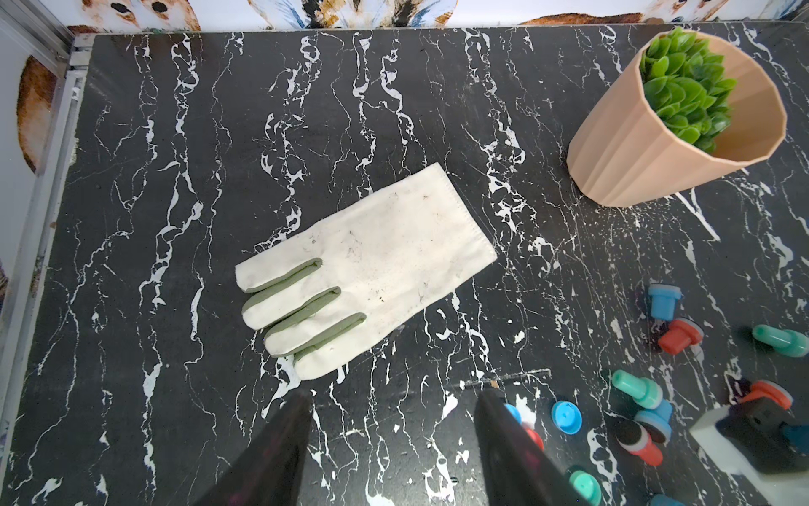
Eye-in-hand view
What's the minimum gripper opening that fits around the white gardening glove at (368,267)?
0.133 meters.

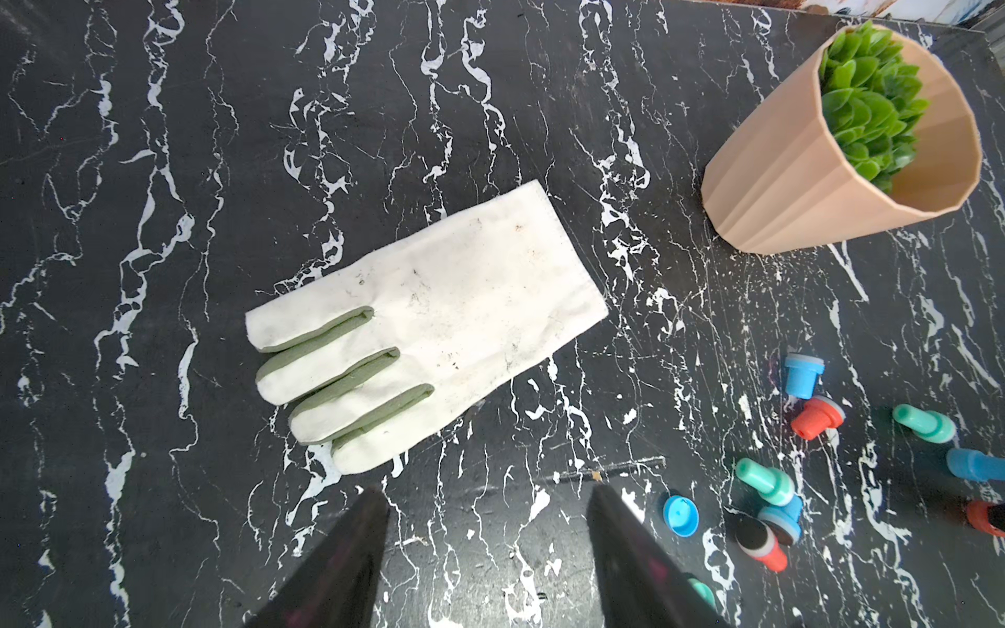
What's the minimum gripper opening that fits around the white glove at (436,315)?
0.134 meters.

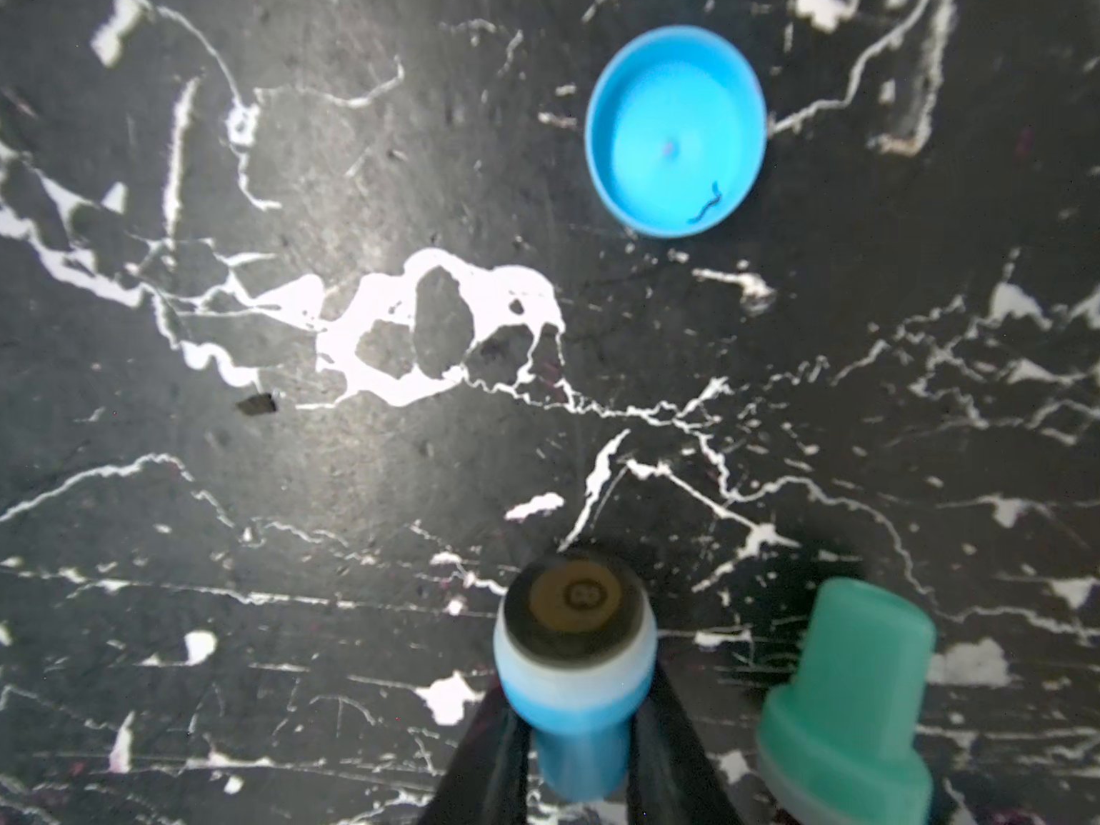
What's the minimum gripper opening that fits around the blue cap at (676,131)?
0.027 meters.

